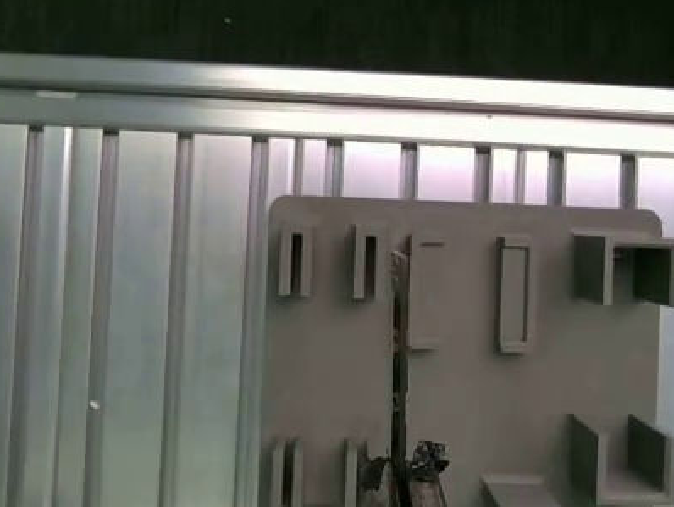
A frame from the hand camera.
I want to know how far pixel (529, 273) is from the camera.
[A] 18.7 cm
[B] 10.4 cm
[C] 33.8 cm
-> C
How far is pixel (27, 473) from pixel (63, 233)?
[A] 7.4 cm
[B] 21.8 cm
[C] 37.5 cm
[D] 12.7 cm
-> D
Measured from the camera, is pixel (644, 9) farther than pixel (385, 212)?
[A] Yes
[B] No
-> A
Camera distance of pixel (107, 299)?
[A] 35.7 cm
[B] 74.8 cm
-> A
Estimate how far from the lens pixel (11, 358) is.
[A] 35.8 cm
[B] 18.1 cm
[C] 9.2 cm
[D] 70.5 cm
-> A
